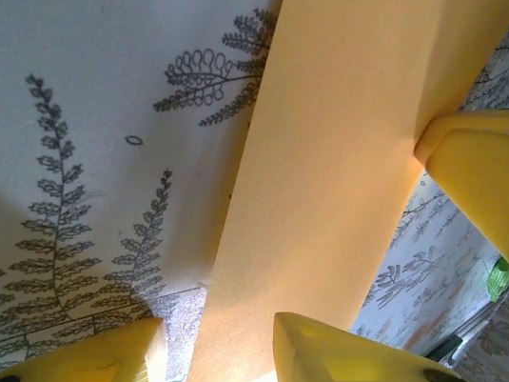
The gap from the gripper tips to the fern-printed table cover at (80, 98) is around 6.6 cm.
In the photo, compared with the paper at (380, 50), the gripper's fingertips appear lower.
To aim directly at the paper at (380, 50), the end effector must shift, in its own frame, up.
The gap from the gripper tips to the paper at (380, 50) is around 8.0 cm.
